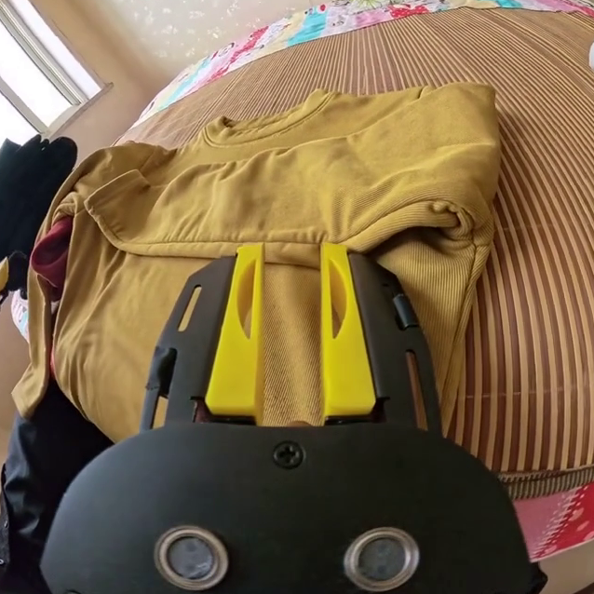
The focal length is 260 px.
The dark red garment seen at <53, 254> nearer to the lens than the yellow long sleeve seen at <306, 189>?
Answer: no
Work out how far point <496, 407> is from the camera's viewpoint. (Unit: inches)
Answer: 4.1 in
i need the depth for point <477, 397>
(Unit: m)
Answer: 0.111 m
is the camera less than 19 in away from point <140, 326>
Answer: yes
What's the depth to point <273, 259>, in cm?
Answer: 18.7 cm
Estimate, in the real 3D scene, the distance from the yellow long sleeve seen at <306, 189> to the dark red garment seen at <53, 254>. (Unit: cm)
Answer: 37.5 cm
